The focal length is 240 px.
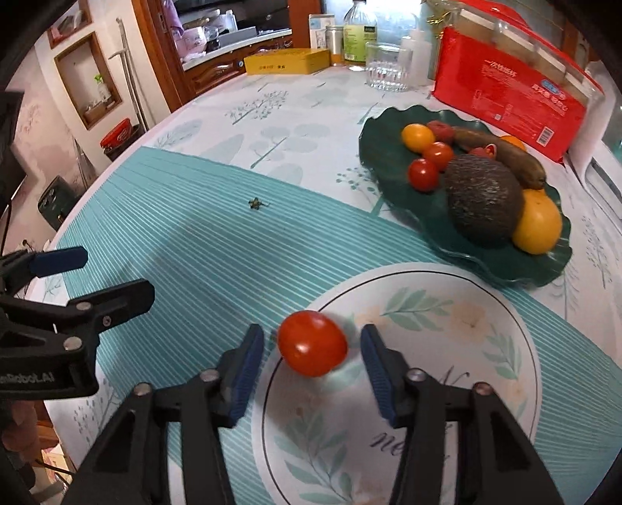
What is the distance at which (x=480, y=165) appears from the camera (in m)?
0.12

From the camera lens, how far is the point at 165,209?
20.1cm

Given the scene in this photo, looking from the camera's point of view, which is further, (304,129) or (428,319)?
(304,129)

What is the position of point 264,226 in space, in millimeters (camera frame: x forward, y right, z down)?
(177, -36, -31)

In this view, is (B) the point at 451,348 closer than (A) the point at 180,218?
Yes

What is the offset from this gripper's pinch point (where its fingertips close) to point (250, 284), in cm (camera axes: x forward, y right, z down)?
(2.6, -4.2, -2.5)

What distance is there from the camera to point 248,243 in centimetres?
17.1

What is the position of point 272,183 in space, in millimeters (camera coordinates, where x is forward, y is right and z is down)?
(200, -35, -74)

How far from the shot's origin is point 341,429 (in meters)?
0.11

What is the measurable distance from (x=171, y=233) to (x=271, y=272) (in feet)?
0.35

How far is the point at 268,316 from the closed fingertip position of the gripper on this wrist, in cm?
3.2

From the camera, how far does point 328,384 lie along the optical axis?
4.78 inches

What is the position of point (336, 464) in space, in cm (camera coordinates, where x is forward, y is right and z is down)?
(9.8, 1.4, 11.0)

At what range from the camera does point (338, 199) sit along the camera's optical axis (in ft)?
0.61

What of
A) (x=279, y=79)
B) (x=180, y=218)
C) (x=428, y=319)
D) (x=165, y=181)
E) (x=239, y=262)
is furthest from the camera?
(x=279, y=79)

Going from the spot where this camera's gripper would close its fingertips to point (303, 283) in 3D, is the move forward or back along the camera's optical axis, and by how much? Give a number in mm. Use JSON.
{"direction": "forward", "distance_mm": 23}

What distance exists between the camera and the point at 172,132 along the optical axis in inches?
11.58

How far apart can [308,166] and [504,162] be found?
18.9cm

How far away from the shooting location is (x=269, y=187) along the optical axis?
19.8 centimetres

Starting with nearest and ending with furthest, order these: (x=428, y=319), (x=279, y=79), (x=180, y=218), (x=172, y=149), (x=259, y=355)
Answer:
(x=259, y=355) < (x=428, y=319) < (x=180, y=218) < (x=172, y=149) < (x=279, y=79)

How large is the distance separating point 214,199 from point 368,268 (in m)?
0.15

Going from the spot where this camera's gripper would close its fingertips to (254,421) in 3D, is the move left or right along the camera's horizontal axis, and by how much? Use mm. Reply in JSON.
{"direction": "left", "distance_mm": 34}

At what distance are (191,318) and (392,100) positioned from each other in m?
0.39

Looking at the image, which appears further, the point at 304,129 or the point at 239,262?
the point at 304,129

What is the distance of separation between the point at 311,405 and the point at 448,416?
77 millimetres

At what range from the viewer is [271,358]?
0.429 feet

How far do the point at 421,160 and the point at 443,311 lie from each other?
4.78 inches
